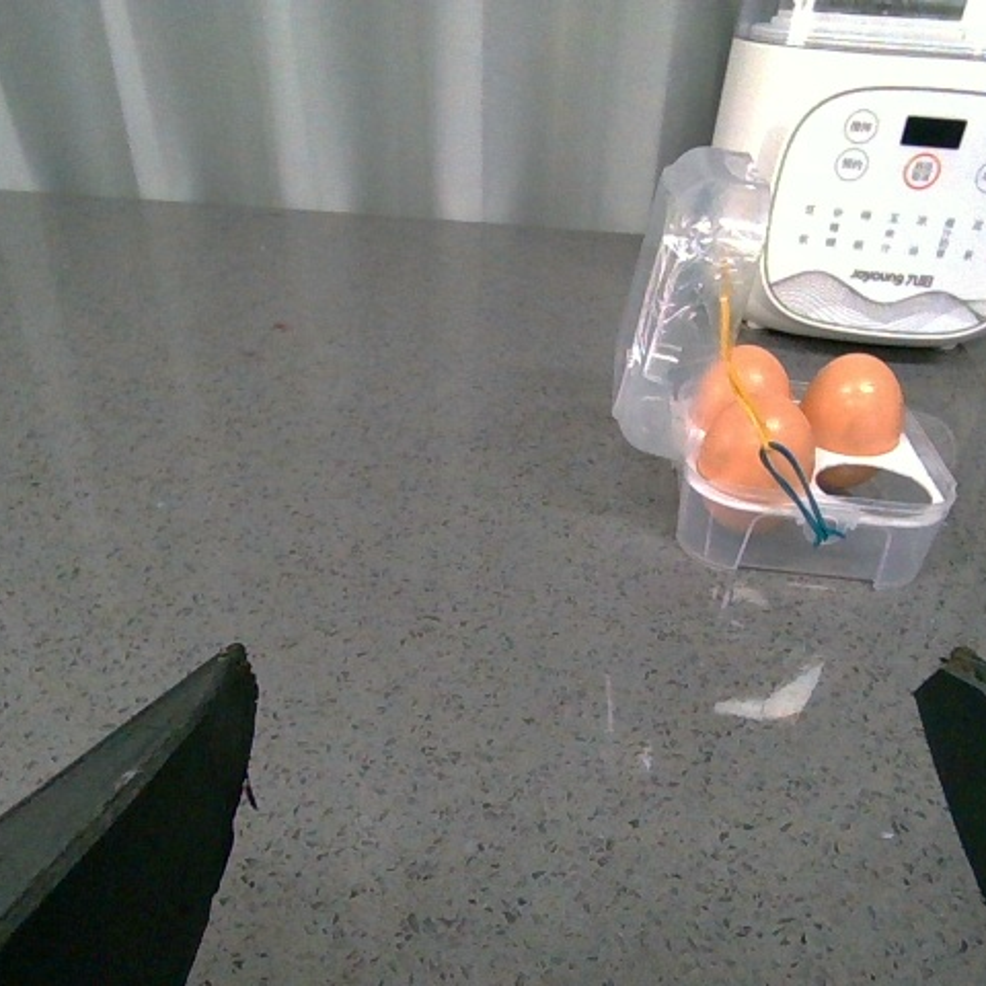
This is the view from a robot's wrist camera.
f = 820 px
* **the big cream appliance offset left or right of the fingertips (cm; count right as positive):** +21
* **required lateral move for the egg near (x=851, y=405):** right
* **depth reading for the big cream appliance (cm):** 43
* **the egg near (x=851, y=405) approach depth from the gripper tips (cm):** 23
* **vertical error from the tool axis to the big cream appliance, wrist view (cm; count up as positive):** +3
